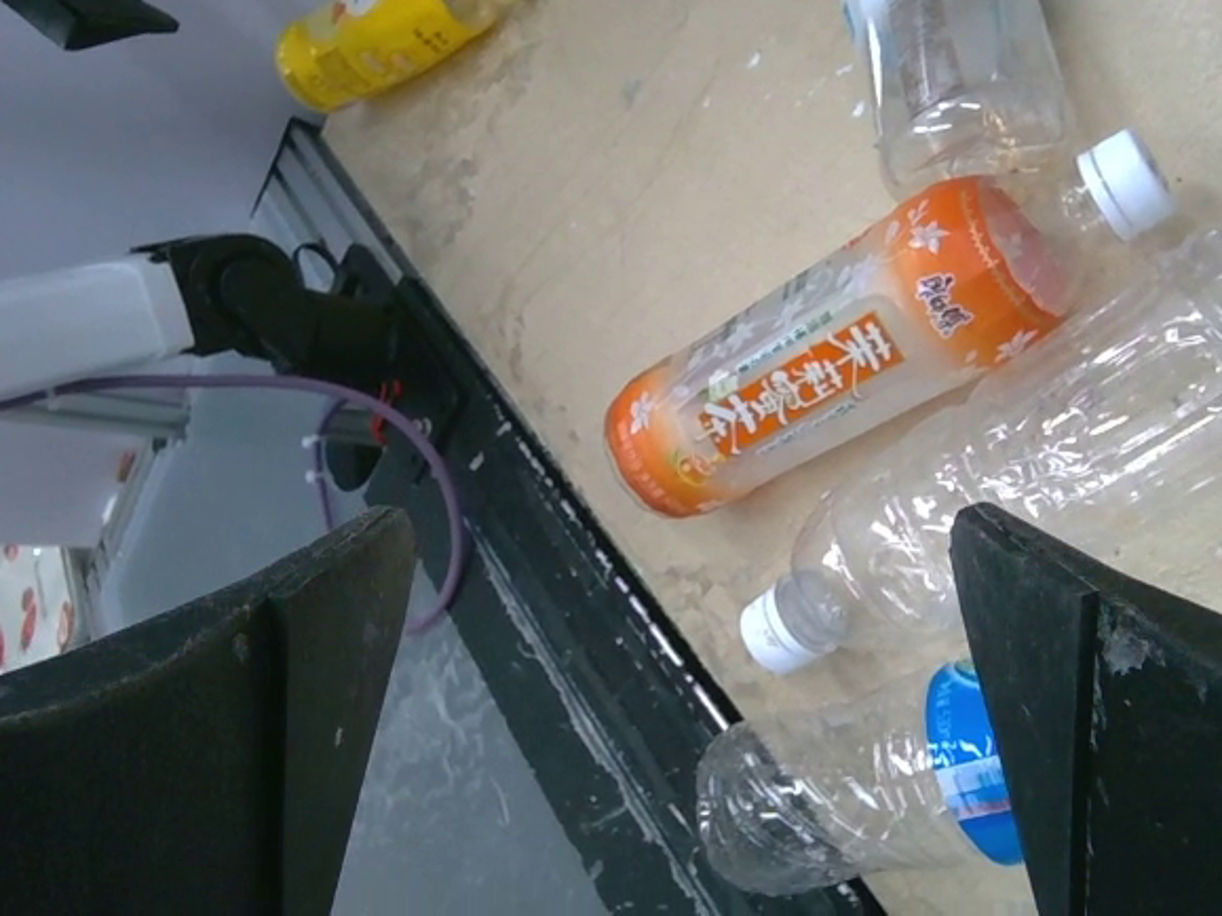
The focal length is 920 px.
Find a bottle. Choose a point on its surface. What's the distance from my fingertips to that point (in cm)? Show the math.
Where the fingertips would meet: at (681, 518), depth ≈ 15.0 cm
Bottle: at (919, 309), depth ≈ 28.6 cm
Forward = object depth − fingertip depth = 28.6 − 15.0 = 13.6 cm
Right of the fingertips ≈ 7.3 cm
Down from the fingertips ≈ -5.1 cm
Distance = √(forward² + right² + down²) = √(13.6² + 7.3² + (-5.1)²) = 16.3 cm
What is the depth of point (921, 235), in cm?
28.5
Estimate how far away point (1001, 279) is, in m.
0.275
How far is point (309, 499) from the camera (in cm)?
66.3
